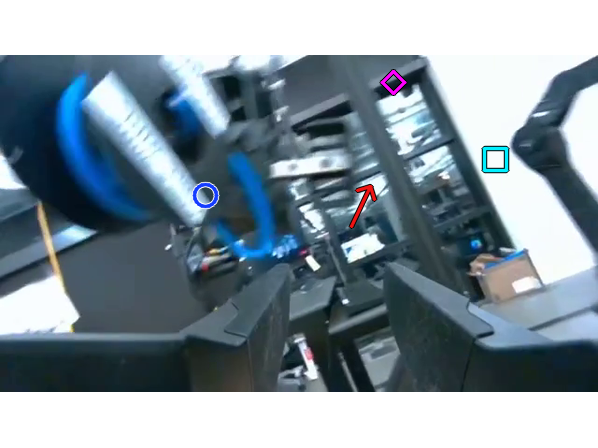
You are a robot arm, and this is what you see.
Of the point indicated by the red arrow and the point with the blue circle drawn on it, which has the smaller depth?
the point with the blue circle drawn on it
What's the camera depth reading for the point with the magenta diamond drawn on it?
3.11m
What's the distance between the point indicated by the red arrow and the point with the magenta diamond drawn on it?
1.09m
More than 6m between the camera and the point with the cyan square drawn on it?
no
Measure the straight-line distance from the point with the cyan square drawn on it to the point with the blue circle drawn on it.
3.22m
